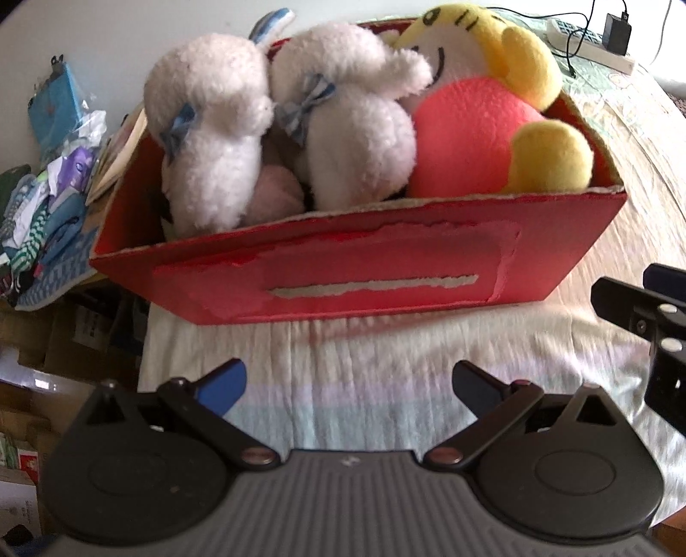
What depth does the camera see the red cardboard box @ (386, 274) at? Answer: 0.162m
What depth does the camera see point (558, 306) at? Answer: 0.202m
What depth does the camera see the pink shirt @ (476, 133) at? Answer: 0.127m
